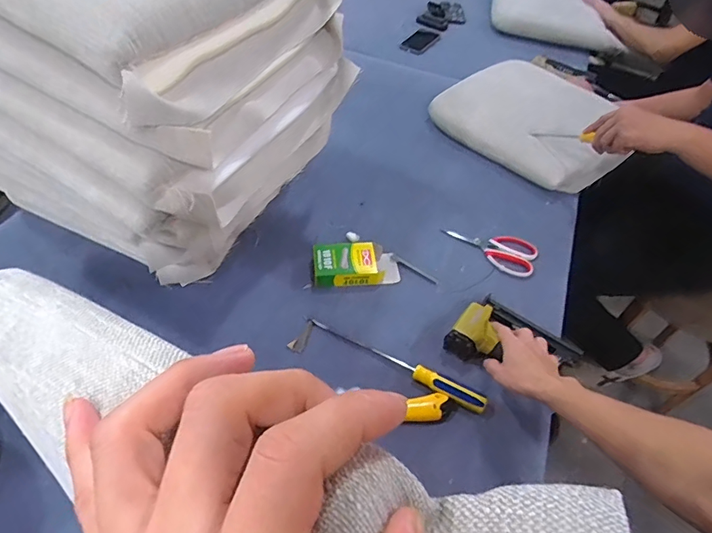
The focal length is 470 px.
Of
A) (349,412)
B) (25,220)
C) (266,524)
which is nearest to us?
(266,524)

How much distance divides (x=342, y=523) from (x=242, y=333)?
0.67m

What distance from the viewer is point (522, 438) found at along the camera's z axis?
0.70 metres

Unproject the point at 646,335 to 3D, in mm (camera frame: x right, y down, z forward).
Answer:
(994, 236, 1614)

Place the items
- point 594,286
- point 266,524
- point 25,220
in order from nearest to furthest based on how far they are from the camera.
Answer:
point 266,524 < point 25,220 < point 594,286

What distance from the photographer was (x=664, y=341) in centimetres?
158.5

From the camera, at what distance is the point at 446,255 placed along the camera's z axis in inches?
36.49

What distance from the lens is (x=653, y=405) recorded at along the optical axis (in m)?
1.61

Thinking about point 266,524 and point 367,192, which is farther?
point 367,192

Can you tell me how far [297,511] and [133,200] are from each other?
533 mm

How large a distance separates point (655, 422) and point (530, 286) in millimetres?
433

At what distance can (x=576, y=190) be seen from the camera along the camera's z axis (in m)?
1.10

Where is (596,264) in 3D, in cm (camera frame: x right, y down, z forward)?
(66.3, -0.6, 130.2)

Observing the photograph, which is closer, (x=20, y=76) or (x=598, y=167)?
(x=20, y=76)

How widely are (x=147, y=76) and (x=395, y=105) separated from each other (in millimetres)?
813

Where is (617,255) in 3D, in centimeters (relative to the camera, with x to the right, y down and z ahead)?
(67.4, -2.8, 121.7)

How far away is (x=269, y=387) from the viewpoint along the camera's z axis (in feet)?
0.47

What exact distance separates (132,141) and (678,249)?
3.756 ft

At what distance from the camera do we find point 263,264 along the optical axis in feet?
2.86

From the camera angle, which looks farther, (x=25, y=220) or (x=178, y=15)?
(x=25, y=220)

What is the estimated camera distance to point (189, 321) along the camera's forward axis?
0.77 meters

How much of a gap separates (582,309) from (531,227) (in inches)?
16.77

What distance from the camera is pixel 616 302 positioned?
143.3cm
